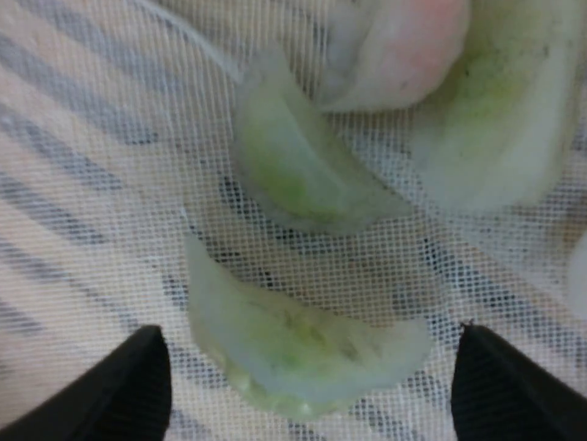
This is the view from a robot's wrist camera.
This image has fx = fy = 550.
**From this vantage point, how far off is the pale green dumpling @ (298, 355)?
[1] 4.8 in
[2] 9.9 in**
[1] 4.8 in

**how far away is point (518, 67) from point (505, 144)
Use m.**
0.016 m.

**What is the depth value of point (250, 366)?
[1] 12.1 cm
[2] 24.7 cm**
[1] 12.1 cm

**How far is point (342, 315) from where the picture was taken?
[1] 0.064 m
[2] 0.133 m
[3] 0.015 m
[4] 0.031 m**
[2] 0.133 m

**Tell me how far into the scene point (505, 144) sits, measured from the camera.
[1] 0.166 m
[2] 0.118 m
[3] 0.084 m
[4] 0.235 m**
[2] 0.118 m

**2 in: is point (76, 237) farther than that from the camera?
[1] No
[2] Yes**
[2] Yes

